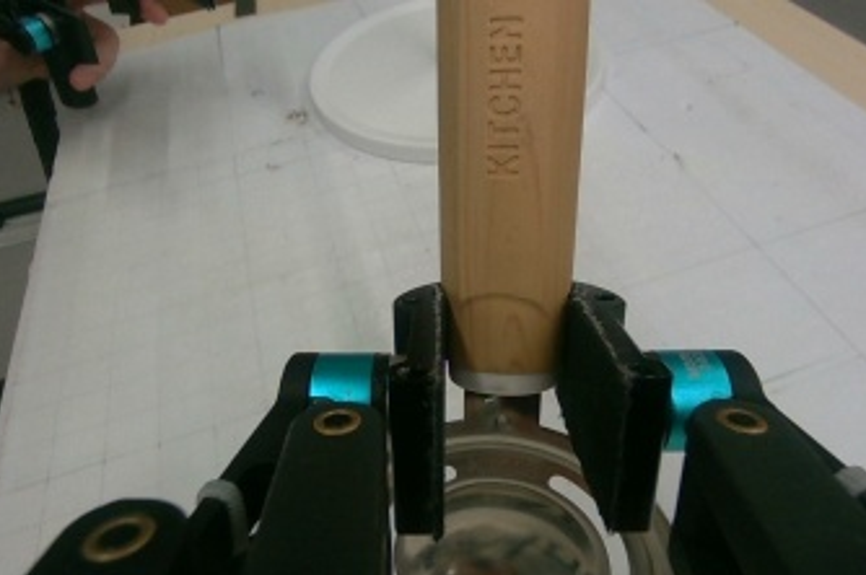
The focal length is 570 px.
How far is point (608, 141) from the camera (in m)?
0.344
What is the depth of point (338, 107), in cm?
37.5
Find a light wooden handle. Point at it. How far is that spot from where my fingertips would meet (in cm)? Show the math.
Where the fingertips would meet: pixel (490, 342), depth ≈ 11.2 cm
Light wooden handle: pixel (512, 42), depth ≈ 8.9 cm
Forward = object depth - fingertip depth = 8.9 - 11.2 = -2.3 cm
Right of the fingertips ≈ 0.2 cm
Down from the fingertips ≈ -4.9 cm
Distance = sqrt(forward^2 + right^2 + down^2) = sqrt((-2.3)^2 + 0.2^2 + (-4.9)^2) = 5.4 cm
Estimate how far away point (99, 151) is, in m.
0.390
